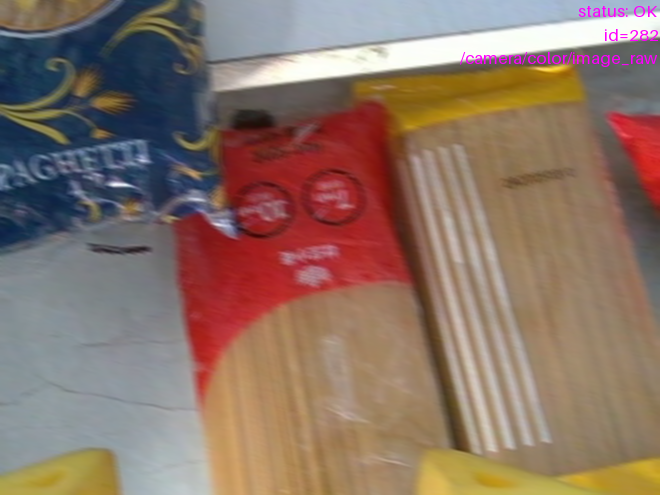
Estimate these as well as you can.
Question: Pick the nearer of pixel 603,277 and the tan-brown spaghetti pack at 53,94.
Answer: tan-brown spaghetti pack at 53,94

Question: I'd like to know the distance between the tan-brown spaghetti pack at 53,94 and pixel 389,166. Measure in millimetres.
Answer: 133

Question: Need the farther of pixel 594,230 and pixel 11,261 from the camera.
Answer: pixel 594,230

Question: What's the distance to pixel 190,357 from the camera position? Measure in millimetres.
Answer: 213

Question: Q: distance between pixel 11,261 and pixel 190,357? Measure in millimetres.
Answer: 88

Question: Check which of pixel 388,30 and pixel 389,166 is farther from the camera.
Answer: pixel 389,166

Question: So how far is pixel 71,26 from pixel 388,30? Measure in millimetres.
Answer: 97

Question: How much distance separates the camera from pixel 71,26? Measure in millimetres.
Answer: 142

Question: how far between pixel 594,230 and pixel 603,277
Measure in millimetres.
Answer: 17

